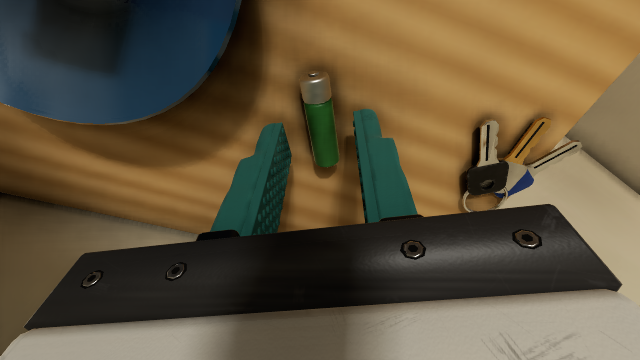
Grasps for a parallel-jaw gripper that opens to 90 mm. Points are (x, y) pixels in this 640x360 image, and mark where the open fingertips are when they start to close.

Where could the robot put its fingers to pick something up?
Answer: [[288, 121], [356, 112]]

